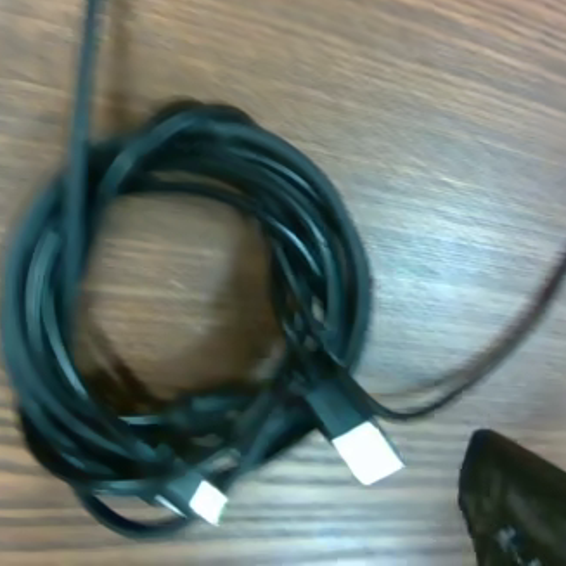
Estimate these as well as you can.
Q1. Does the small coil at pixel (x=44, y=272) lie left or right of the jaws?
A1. left

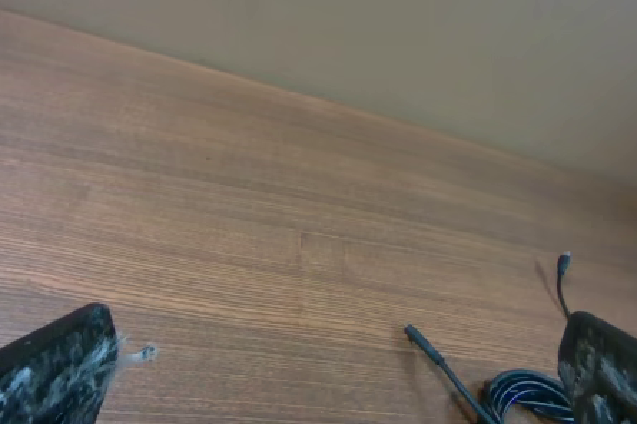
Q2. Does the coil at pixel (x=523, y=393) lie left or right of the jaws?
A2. right

